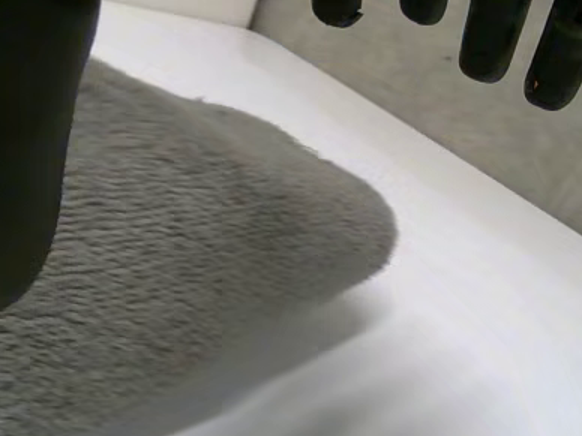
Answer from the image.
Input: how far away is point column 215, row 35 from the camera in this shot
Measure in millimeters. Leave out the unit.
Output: 850
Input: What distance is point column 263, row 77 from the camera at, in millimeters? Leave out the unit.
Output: 741
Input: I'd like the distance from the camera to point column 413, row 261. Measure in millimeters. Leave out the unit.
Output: 425
